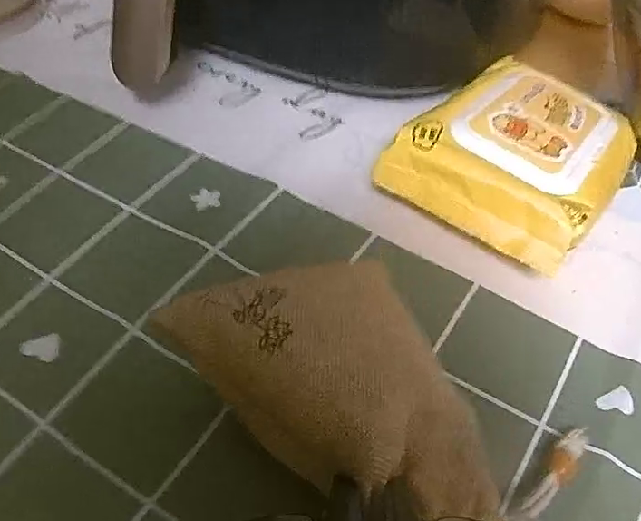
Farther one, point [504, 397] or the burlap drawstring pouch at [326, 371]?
point [504, 397]
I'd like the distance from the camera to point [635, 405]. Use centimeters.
23.8 cm
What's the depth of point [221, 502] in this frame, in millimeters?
201 mm
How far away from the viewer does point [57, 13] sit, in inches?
16.8 in
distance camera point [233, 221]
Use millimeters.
290 mm
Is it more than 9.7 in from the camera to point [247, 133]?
yes
